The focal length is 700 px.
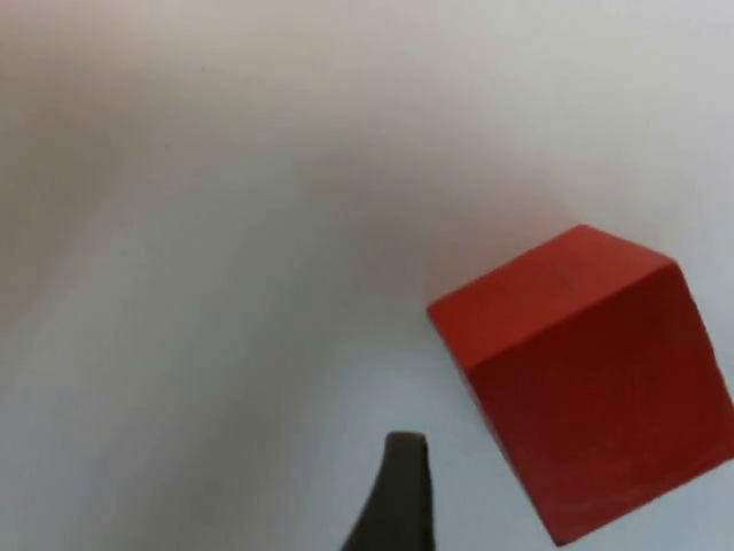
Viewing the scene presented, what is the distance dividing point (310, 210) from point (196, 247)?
0.031m

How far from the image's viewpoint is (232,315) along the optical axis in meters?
0.186

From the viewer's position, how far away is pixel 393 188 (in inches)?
7.17

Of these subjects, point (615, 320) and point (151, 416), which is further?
point (151, 416)

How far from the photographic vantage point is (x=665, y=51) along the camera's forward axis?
17.9 centimetres

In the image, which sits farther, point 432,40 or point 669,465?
point 432,40

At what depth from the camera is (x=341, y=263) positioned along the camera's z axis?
18.5 cm

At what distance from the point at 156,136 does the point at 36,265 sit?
0.046m

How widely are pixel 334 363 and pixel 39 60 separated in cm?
10.5

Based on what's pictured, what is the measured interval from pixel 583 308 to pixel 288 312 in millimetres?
80

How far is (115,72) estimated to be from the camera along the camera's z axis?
171 mm

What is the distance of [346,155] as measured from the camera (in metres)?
0.179

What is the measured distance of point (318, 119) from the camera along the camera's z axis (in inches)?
6.95

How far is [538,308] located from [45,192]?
12.3cm

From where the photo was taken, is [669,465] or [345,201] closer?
[669,465]

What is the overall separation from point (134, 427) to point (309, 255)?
2.64 inches

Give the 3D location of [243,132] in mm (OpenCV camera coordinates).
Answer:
(-31, -41, 176)

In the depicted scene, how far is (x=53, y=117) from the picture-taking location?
0.564ft

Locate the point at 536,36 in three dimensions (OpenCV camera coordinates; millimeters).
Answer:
(43, -65, 176)

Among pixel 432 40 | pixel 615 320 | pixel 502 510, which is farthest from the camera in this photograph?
pixel 502 510

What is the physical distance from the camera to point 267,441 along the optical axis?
0.640 feet

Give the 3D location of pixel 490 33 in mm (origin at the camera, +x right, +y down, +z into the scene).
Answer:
(31, -65, 175)

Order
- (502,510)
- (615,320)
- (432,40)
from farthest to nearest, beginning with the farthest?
(502,510), (432,40), (615,320)
